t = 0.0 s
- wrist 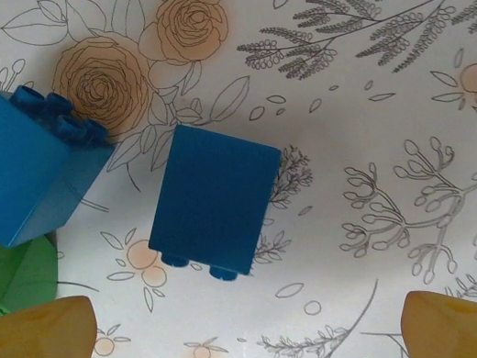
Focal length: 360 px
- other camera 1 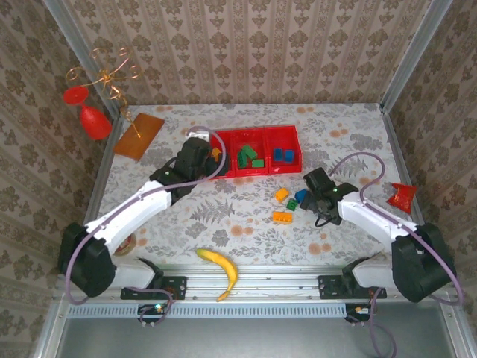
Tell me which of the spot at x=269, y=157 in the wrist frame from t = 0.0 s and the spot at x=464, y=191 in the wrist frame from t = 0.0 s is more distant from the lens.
spot at x=464, y=191 in the wrist frame from t = 0.0 s
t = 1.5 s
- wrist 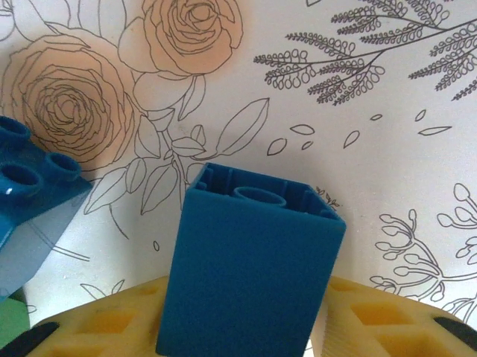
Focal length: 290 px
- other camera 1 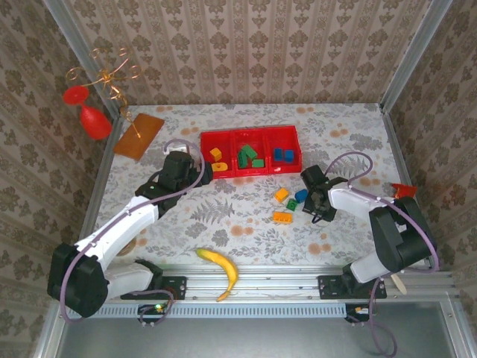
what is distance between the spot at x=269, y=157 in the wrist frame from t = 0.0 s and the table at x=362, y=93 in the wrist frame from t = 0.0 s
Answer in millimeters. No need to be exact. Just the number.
51
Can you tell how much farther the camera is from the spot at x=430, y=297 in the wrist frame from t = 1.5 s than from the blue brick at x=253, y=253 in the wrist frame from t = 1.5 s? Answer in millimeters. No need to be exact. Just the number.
36
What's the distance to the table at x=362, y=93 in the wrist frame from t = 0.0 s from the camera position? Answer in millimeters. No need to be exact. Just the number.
128
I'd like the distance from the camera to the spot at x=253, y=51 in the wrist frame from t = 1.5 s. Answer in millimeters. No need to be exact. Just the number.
78
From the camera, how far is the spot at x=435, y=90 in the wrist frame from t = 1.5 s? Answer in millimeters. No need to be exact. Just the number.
80
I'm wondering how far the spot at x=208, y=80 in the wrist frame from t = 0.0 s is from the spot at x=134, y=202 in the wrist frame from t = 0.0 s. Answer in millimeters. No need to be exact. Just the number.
55
